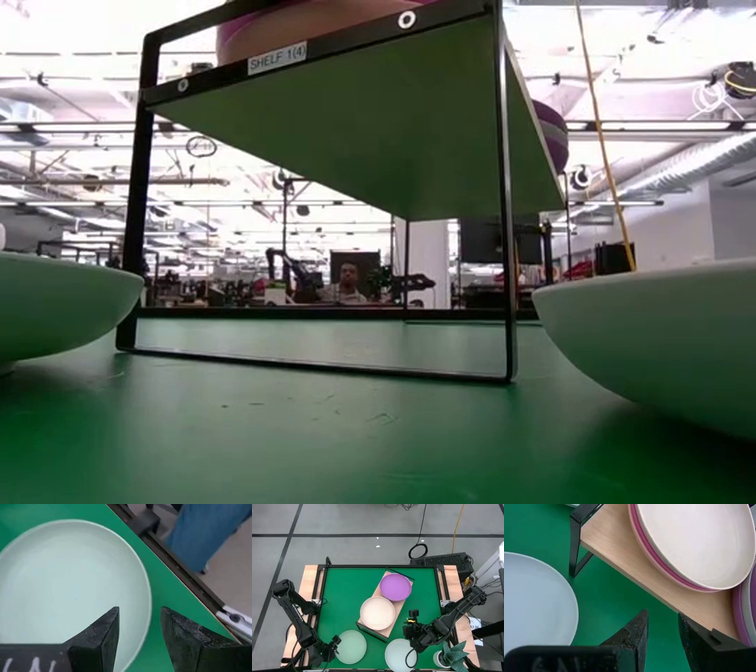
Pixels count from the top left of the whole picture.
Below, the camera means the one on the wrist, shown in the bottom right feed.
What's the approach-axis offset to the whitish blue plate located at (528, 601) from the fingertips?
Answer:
12.2 cm
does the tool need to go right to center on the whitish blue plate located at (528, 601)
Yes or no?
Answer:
no
